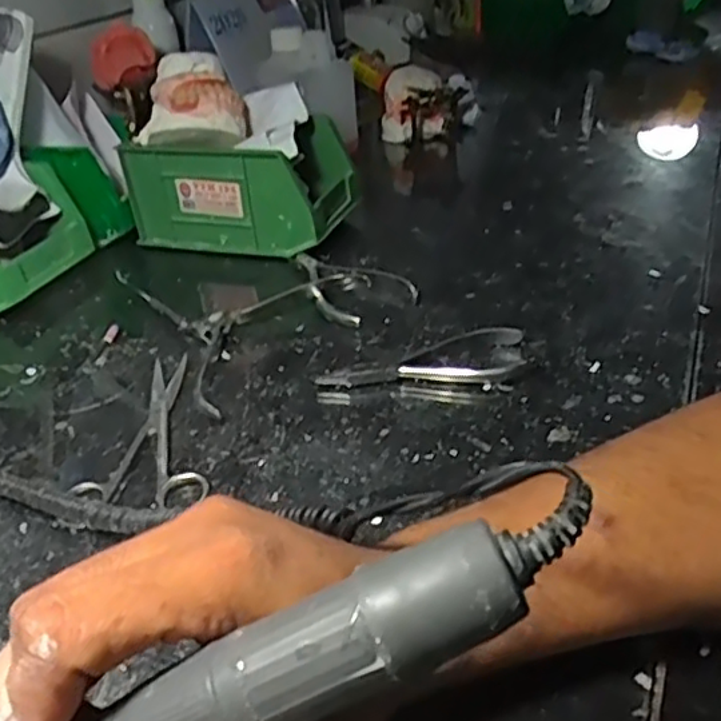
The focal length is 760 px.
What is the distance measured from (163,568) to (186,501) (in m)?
0.189

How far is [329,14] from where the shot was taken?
44.55 inches

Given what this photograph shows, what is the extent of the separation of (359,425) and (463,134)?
58.5cm

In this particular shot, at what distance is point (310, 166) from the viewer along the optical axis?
0.658 metres

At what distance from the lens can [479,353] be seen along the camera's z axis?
467 mm

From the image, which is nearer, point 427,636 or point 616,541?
point 427,636

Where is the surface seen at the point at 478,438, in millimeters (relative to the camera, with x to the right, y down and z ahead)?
(61, 40, 392)

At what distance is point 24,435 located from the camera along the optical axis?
1.405ft

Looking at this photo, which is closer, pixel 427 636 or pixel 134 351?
pixel 427 636

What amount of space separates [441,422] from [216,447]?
0.396 ft

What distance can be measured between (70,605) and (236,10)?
2.947 feet

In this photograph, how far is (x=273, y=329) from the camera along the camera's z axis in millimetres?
507

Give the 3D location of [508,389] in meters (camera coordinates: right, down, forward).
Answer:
(0.083, 0.016, 0.424)

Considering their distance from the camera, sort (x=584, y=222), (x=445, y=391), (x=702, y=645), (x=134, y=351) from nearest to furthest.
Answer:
(x=702, y=645) < (x=445, y=391) < (x=134, y=351) < (x=584, y=222)

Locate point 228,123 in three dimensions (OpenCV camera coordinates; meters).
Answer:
(-0.102, -0.184, 0.586)

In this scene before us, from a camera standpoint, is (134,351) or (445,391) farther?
(134,351)

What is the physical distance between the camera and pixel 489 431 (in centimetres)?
39.4

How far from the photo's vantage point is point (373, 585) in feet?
0.583

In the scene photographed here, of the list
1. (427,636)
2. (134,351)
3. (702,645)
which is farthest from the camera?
(134,351)

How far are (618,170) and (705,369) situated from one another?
13.18 inches

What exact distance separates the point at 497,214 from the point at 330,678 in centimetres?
53.1

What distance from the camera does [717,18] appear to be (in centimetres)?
128.7

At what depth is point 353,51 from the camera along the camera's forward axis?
110.2cm
